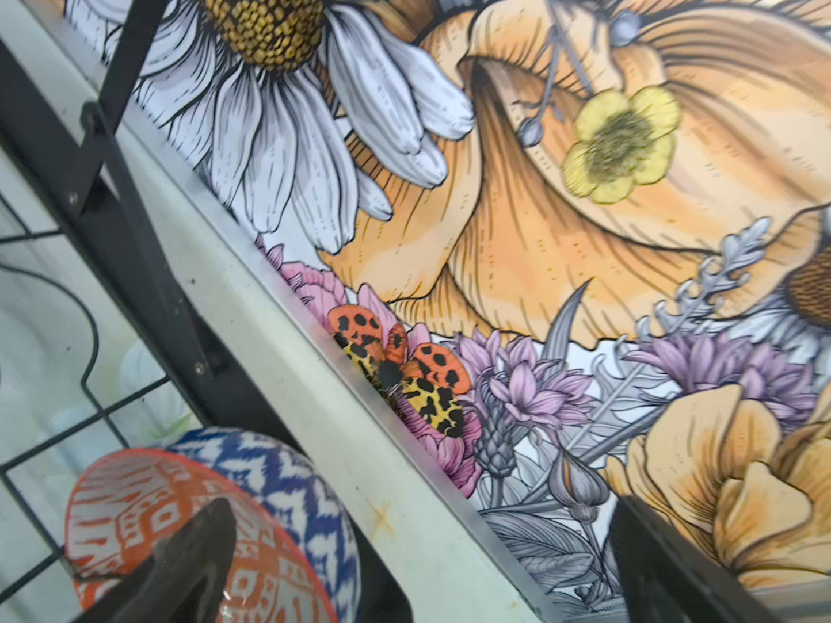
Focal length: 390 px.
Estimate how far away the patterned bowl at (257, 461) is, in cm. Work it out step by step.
Real size ~ 7.1 cm
Edges: (211, 428), (359, 576)
Size in pixels = sqrt((359 - 211)**2 + (576 - 428)**2) = 209 px
Distance = focal length * real size / size in pixels = 390 * 7.1 / 209 = 13.2 cm
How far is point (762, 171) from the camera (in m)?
0.21
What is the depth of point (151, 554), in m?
0.16
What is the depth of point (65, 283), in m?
0.19
